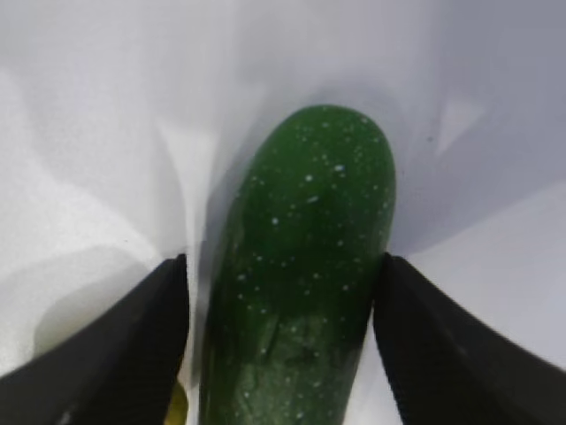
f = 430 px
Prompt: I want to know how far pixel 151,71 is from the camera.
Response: about 12.9 cm

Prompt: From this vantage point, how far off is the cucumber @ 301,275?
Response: about 9.6 cm

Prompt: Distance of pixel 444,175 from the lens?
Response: about 14.3 cm

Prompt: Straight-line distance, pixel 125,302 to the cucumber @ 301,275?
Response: about 3.8 cm

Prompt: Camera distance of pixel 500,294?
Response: about 15.8 cm

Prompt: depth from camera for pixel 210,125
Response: about 13.5 cm

